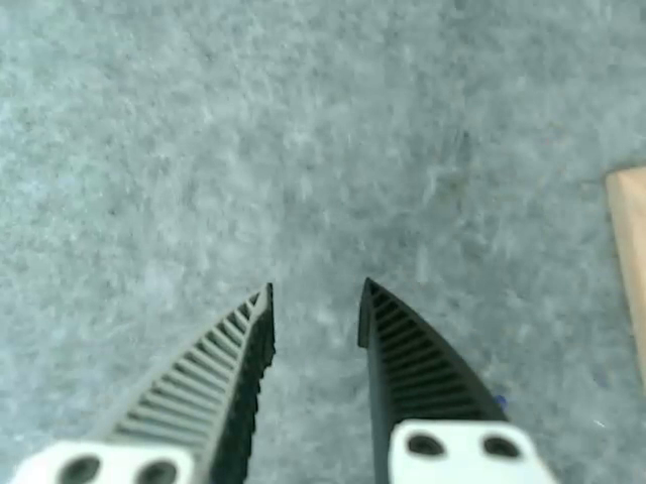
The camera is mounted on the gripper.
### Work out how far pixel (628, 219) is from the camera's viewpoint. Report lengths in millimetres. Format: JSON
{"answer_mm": 158}

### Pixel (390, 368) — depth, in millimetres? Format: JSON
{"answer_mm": 98}

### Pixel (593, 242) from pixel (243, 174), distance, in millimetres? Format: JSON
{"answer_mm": 128}

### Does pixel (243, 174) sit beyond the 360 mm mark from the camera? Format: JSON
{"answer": false}

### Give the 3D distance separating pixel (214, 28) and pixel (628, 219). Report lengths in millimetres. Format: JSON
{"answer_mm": 159}

